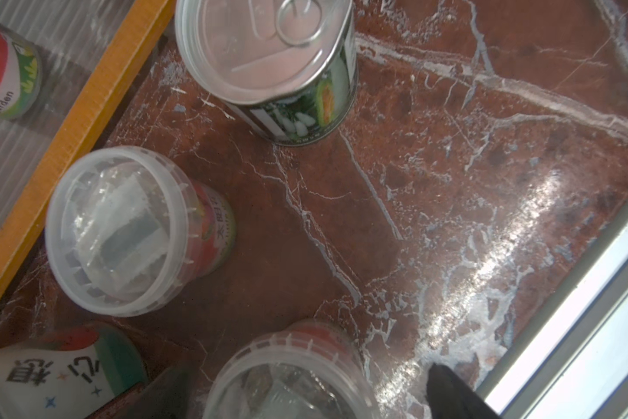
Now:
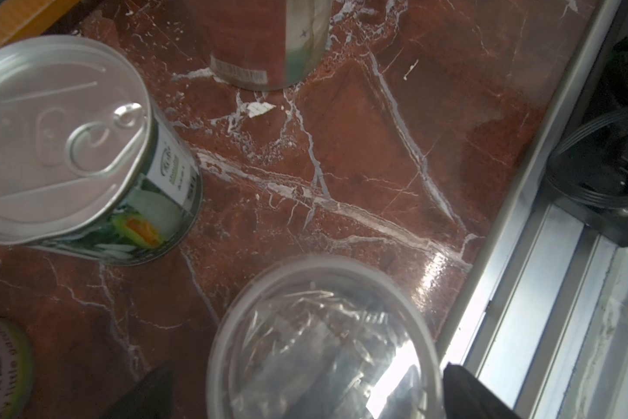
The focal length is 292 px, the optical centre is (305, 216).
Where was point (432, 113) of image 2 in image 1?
out of view
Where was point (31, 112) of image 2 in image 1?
out of view
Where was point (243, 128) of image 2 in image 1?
[397, 4]
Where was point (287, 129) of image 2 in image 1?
[445, 0]
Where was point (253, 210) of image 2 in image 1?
[408, 92]
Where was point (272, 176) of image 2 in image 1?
[429, 54]
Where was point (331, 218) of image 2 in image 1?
[493, 96]
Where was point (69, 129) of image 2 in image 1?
[278, 2]
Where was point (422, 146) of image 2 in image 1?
[621, 3]
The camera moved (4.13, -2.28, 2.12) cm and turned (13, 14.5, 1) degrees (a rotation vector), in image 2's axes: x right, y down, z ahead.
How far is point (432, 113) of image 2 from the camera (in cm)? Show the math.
Same point in image 1: out of view, so can't triangulate
Depth by eye ~ 18.0 cm
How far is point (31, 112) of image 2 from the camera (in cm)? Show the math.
Same point in image 1: out of view, so can't triangulate
Depth by eye ~ 10.7 cm
